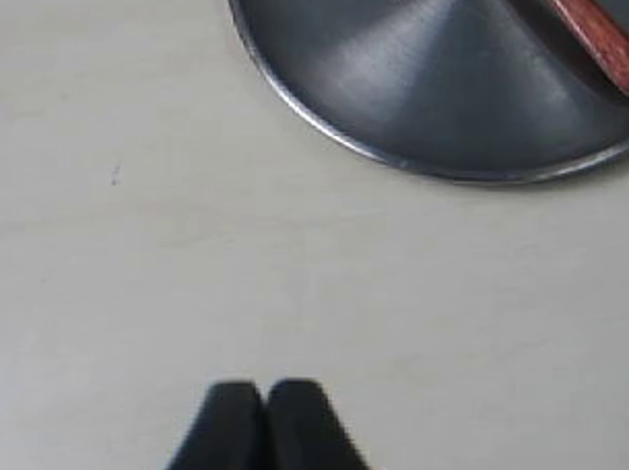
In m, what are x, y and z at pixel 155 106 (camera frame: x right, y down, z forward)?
(-0.063, -0.051, 0.395)

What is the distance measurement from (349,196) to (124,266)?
0.088 metres

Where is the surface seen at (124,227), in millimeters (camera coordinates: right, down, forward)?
(-71, -3, 378)

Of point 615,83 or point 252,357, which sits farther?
point 615,83

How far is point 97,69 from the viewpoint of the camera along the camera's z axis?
1.315ft

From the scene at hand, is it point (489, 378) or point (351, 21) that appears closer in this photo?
point (489, 378)

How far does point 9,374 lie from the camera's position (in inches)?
14.19

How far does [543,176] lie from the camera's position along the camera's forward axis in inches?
14.66

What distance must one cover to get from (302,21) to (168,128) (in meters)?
0.069

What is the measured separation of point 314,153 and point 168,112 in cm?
6.0

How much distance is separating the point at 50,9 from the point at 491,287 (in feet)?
0.686

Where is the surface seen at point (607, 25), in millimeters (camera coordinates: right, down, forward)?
(110, -79, 387)

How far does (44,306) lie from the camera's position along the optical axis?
36.8 cm

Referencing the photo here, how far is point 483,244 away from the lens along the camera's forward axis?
1.235ft

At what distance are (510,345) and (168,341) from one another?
0.121m

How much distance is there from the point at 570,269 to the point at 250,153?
0.410 feet

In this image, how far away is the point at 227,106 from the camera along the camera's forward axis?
0.395m

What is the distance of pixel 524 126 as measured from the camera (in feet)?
1.266

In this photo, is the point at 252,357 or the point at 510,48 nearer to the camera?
the point at 252,357

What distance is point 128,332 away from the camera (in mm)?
365

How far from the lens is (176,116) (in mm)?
394
